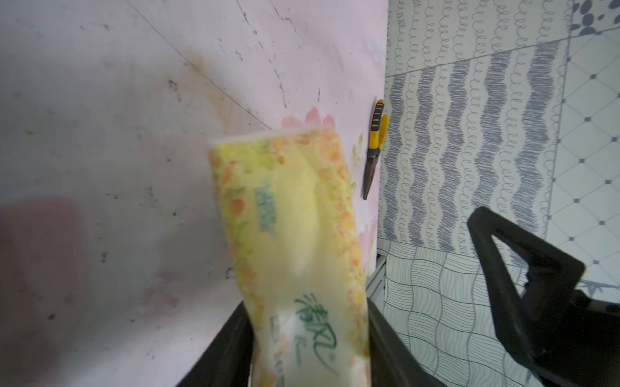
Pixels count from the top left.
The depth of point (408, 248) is 49.1cm.
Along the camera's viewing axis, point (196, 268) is 12.8cm out.
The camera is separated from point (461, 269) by 43.7cm.
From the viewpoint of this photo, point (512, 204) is 38.6cm away.
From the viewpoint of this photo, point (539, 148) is 36.2cm away.
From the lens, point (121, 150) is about 9.5cm away.
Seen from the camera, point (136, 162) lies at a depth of 10.0cm.
